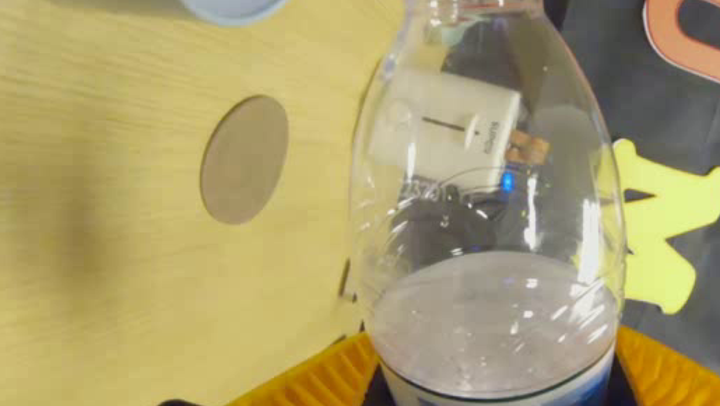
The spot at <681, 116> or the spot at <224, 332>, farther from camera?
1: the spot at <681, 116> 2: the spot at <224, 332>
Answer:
1
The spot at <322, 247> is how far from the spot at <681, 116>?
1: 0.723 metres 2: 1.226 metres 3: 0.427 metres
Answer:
1
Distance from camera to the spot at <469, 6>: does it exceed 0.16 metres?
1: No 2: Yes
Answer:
1
